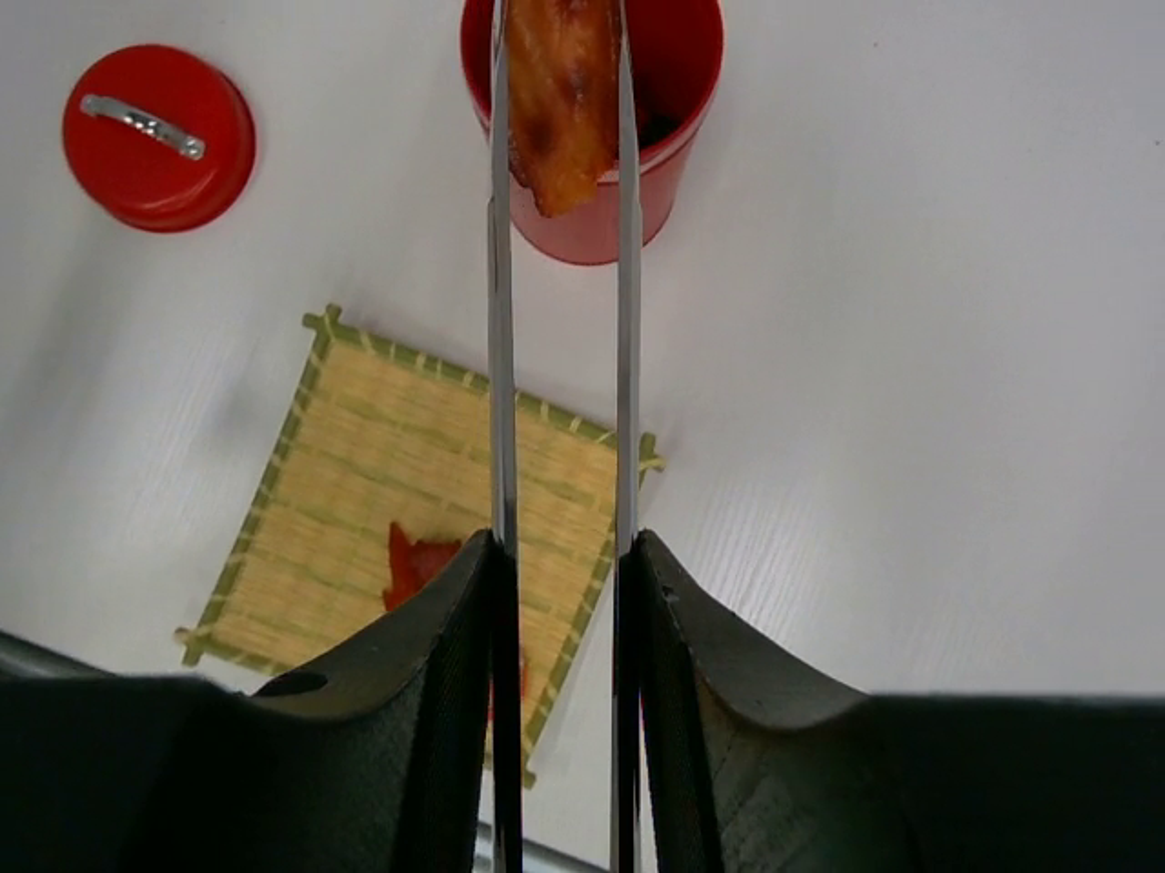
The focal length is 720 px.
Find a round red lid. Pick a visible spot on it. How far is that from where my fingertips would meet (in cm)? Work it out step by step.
Where the fingertips would meet: at (564, 539), depth ≈ 14.9 cm
Round red lid: at (159, 131), depth ≈ 40.0 cm
Ahead = object depth − fingertip depth = 40.0 − 14.9 = 25.1 cm
Right of the fingertips ≈ -23.6 cm
Down from the fingertips ≈ -19.6 cm
Straight-line distance = √(ahead² + right² + down²) = √(25.1² + (-23.6)² + (-19.6)²) = 39.6 cm
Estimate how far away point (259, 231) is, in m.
0.434
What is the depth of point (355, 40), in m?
0.437
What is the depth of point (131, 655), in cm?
42.9
